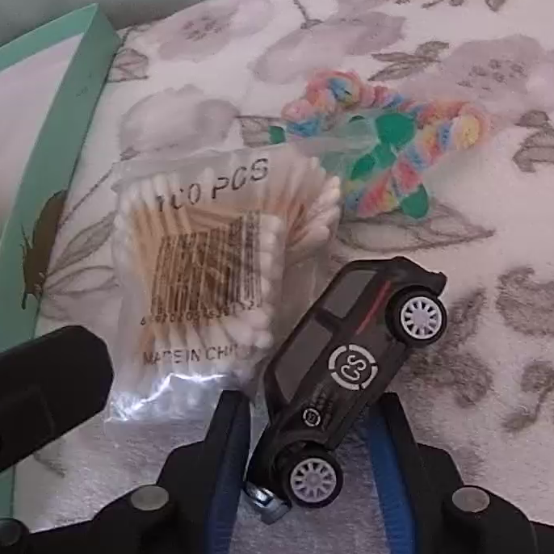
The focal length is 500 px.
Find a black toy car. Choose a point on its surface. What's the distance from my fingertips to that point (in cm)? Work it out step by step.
Where the fingertips would meet: at (308, 411), depth ≈ 12.9 cm
Black toy car: at (381, 309), depth ≈ 11.1 cm
Forward = object depth - fingertip depth = 11.1 - 12.9 = -1.8 cm
Right of the fingertips ≈ 1.6 cm
Down from the fingertips ≈ -2.9 cm
Total distance = √(forward² + right² + down²) = √((-1.8)² + 1.6² + (-2.9)²) = 3.8 cm
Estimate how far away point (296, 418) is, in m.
0.106
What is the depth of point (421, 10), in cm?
21.2
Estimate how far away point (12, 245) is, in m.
0.167
